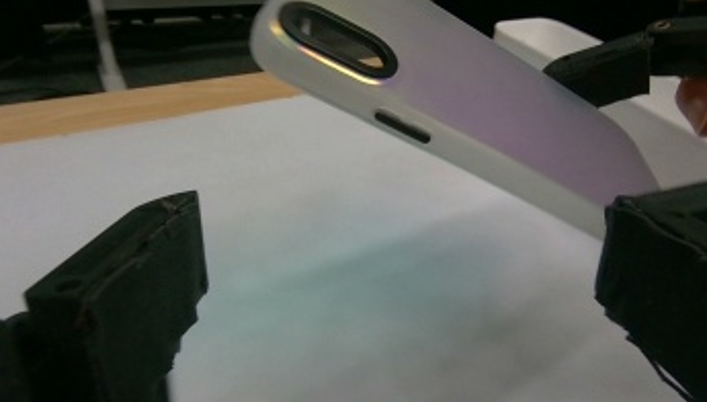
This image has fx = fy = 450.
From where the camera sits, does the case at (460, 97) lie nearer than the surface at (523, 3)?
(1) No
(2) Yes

(2)

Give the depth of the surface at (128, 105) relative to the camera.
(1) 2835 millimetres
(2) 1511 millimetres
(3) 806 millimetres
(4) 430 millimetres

(4)

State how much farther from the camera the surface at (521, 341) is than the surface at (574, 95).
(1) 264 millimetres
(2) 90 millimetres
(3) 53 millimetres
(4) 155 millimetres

(2)

